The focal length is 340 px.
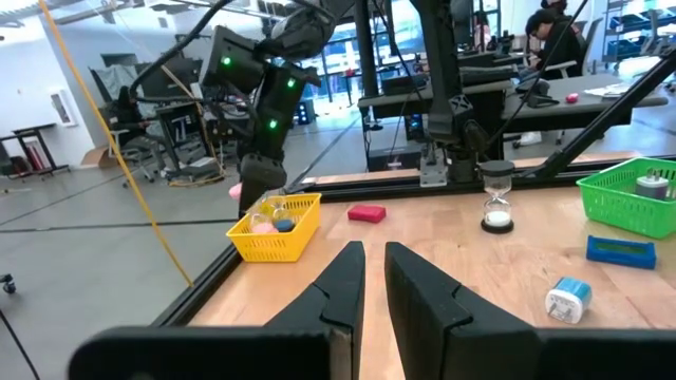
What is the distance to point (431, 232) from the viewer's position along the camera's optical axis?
53.4cm

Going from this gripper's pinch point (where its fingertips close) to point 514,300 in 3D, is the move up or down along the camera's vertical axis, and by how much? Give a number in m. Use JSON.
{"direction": "down", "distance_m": 0.097}

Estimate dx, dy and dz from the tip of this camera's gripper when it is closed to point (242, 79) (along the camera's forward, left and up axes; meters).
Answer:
(0.309, 0.131, 0.159)

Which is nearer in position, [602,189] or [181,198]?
[602,189]

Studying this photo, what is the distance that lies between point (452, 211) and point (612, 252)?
0.233 m

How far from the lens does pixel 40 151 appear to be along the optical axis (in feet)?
18.130

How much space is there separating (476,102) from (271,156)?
2.342 feet

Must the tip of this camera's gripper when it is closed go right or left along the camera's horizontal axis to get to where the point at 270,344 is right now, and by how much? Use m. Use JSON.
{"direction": "left", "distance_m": 0.017}

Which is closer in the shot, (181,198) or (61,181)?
(181,198)

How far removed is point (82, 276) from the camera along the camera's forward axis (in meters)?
2.382

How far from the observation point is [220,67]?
401mm

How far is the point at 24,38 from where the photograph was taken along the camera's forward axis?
4.903 meters

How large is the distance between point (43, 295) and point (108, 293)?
0.518 meters

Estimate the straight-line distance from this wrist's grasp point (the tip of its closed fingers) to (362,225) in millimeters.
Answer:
490

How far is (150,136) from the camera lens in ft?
13.238

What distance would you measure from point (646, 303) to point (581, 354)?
0.416 metres

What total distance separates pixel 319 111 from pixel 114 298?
3.561 metres

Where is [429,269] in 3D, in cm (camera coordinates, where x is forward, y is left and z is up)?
(8.3, -2.2, -1.9)

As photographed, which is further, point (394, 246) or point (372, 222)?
point (372, 222)

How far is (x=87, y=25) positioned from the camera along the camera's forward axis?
441.3cm

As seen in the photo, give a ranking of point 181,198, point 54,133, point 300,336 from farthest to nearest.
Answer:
point 54,133 > point 181,198 > point 300,336

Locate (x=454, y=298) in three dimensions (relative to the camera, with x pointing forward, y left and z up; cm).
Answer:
(6.9, -2.3, -2.1)

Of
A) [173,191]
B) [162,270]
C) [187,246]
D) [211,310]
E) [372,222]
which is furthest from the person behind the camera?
[173,191]

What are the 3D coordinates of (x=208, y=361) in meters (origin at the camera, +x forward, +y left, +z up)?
(0.036, 0.014, -0.018)

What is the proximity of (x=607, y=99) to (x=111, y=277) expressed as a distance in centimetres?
277.2

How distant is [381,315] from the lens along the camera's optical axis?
381 mm

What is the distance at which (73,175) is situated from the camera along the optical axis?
17.785 feet
